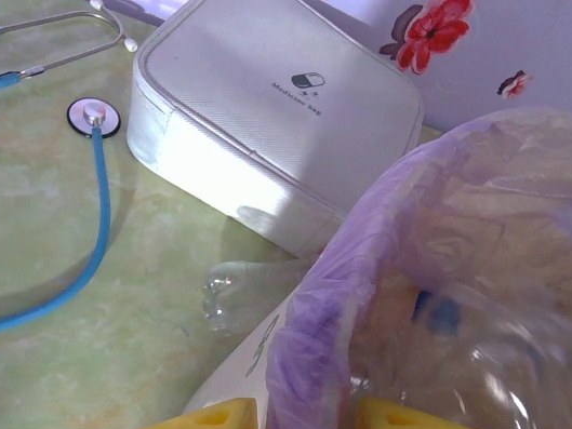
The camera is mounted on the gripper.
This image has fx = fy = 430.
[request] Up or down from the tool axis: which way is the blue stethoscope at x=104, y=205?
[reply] Move down.
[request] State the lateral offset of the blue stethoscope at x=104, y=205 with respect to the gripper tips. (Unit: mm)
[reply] Around 177 mm left.
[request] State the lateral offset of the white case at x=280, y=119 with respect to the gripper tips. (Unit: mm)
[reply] Around 26 mm left.
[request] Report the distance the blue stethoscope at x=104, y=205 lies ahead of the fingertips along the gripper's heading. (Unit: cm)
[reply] Estimated 26.9 cm.
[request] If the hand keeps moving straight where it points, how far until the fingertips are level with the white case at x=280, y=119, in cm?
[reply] About 32.0 cm, forward only.
